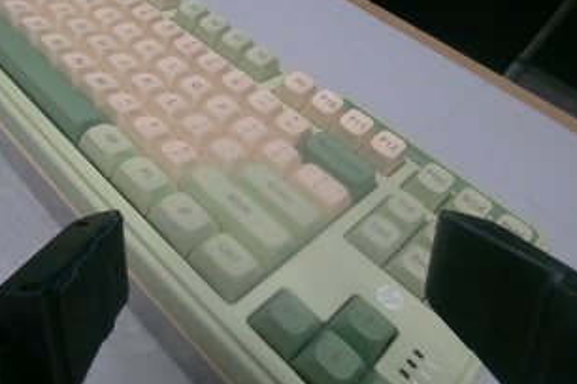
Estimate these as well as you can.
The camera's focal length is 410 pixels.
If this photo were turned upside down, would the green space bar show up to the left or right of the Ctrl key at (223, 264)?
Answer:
right
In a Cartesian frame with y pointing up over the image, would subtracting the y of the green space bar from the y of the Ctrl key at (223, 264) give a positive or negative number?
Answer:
negative
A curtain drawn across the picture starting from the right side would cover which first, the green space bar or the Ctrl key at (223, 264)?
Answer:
the Ctrl key
